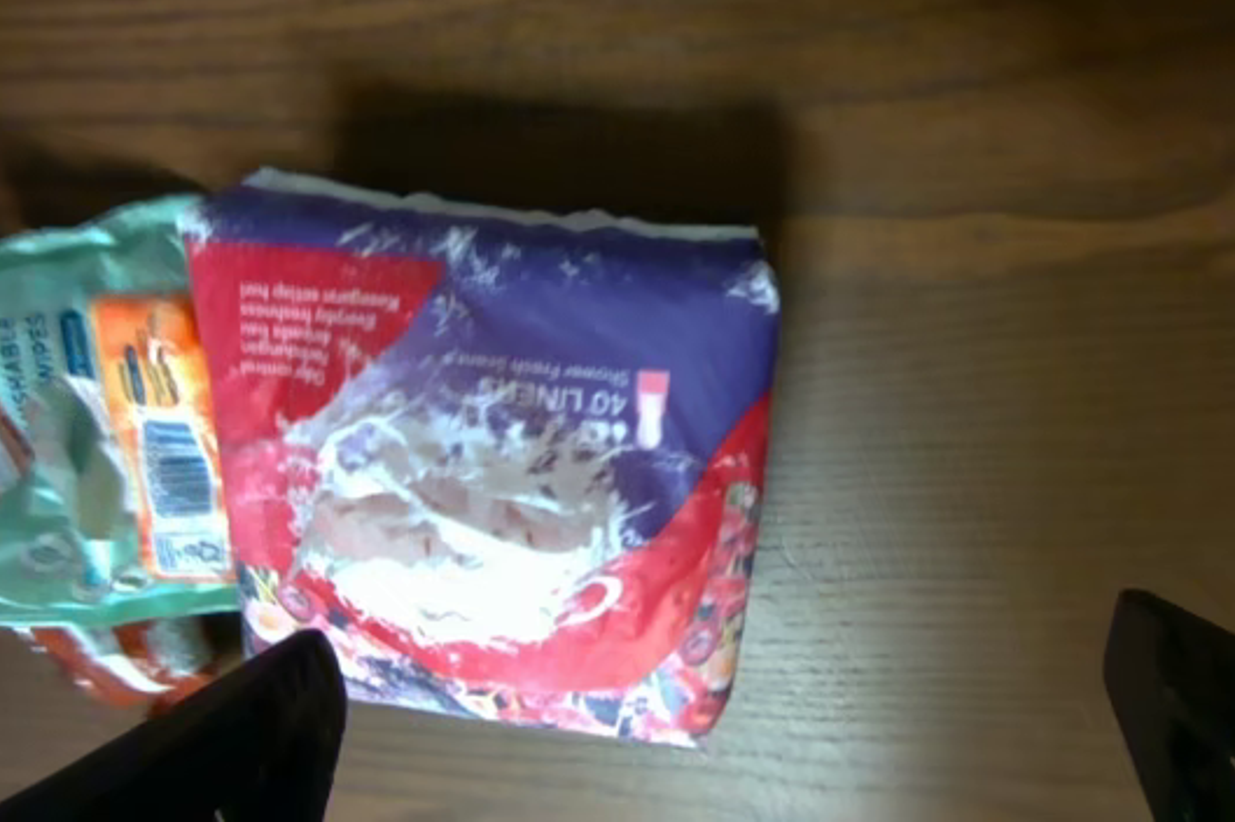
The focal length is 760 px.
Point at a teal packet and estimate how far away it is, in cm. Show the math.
Location: (92, 503)
Edge pixels: (59, 229), (100, 624)
Apparent size = √((100 - 59)² + (624 - 229)²) = 397 px
True size ≈ 11.0 cm
Depth = focal length · true size / apparent size = 760 · 11.0 / 397 = 21.1 cm
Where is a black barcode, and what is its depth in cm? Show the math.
Location: (176, 463)
Edge pixels: (178, 423), (178, 514)
Apparent size = 514 - 423 = 91 px
True size ≈ 2.3 cm
Depth = focal length · true size / apparent size = 760 · 2.3 / 91 = 19.2 cm
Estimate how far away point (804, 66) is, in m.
0.189
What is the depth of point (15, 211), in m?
0.225
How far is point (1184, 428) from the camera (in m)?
0.204
